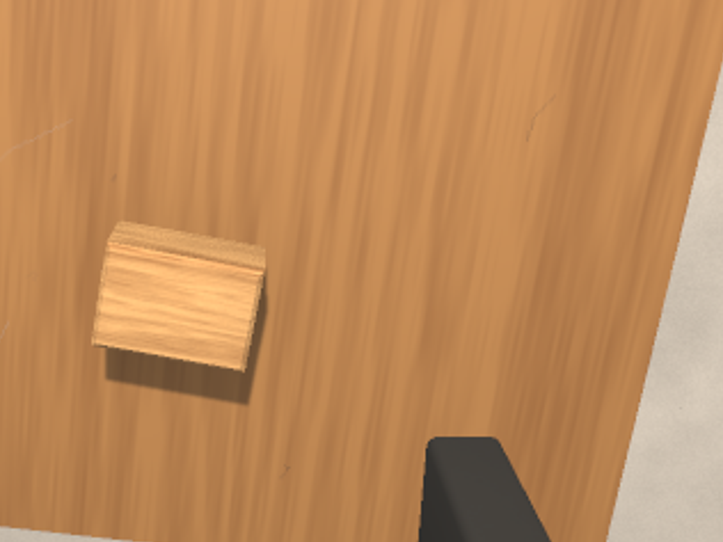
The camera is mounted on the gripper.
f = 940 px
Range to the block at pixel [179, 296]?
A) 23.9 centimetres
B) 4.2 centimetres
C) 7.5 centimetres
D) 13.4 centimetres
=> A
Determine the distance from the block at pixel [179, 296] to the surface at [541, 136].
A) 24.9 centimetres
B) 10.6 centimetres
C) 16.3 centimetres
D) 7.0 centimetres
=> B
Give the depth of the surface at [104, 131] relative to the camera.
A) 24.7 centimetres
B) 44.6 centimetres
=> A
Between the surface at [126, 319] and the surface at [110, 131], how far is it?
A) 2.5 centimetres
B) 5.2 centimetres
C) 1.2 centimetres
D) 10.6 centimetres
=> B
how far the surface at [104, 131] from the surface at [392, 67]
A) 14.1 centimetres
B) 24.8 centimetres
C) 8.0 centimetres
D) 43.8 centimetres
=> C
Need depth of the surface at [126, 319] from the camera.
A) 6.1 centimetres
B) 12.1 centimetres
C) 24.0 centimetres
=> C
